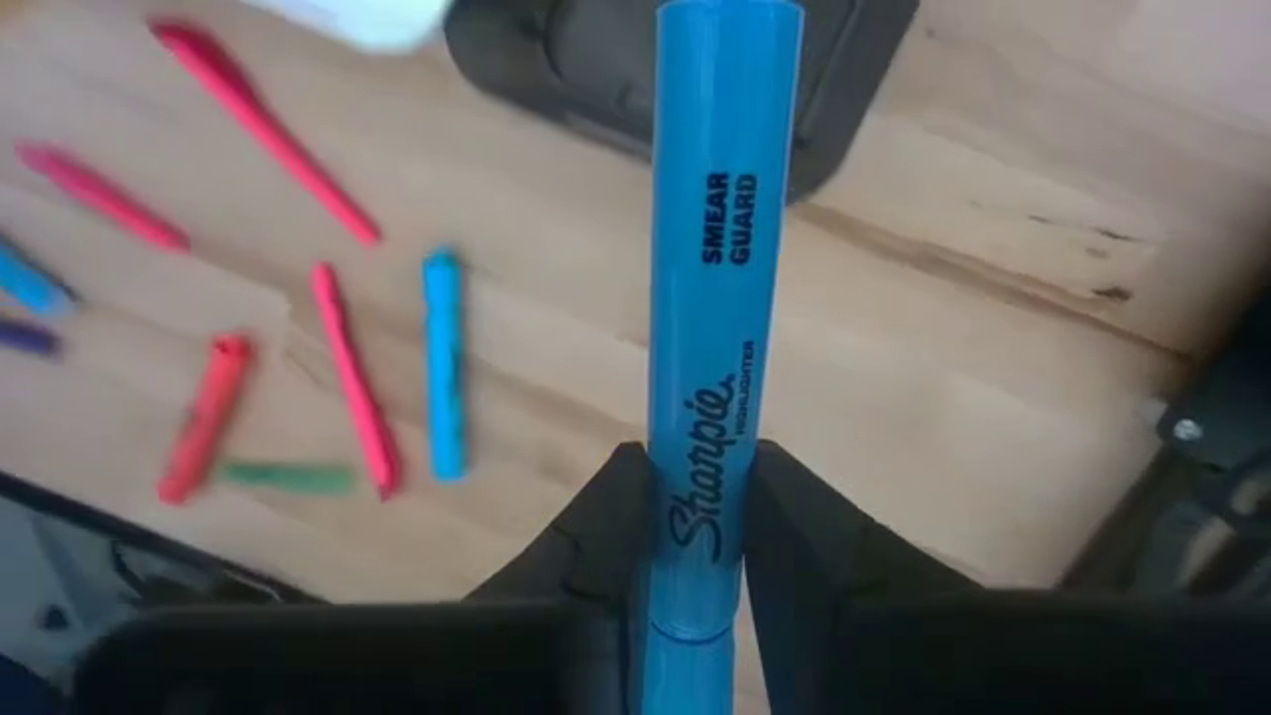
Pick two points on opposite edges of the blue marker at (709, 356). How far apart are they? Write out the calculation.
Real size ≈ 1.6 cm
Edge pixels: (652, 355), (765, 358)
Size in the image = sqrt((765 - 652)^2 + (358 - 355)^2) = 113 px
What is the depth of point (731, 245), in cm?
8.2
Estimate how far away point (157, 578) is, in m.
0.405
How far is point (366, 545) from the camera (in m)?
0.392
